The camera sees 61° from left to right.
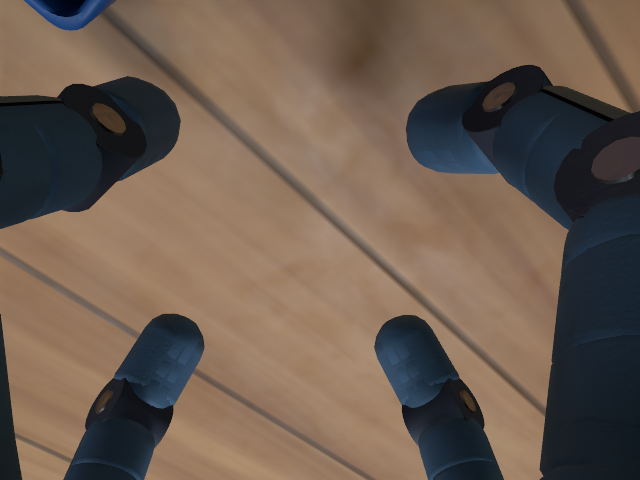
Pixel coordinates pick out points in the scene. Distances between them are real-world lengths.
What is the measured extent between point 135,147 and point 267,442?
0.906 feet

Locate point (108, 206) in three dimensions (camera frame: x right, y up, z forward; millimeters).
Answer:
(-90, 14, 230)

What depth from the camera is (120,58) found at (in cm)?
19.3

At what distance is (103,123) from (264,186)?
137 mm

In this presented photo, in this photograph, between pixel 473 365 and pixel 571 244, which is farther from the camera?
pixel 473 365

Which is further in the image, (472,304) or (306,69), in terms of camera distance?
(472,304)

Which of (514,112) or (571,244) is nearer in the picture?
(571,244)

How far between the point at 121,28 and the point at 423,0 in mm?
105

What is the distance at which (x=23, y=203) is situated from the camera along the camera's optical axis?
0.074 m

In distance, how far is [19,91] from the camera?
20.0 cm

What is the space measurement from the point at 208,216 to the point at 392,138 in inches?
3.35

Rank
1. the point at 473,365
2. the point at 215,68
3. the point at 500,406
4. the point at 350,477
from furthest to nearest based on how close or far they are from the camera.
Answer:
1. the point at 350,477
2. the point at 500,406
3. the point at 473,365
4. the point at 215,68

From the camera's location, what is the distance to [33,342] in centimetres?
27.6

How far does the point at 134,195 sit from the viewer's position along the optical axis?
0.227 m

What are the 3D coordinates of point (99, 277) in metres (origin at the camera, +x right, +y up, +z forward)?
(-0.103, -0.018, 0.252)

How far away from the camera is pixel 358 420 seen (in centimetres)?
32.1

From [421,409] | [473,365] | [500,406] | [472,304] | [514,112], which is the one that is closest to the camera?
[514,112]

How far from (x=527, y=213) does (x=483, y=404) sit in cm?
13.3

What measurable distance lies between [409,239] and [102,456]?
0.515ft

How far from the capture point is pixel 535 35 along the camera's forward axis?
0.632 ft

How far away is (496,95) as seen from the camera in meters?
0.097

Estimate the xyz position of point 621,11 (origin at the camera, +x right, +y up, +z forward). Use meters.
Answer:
(0.105, 0.080, 0.189)

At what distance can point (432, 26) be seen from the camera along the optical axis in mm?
190
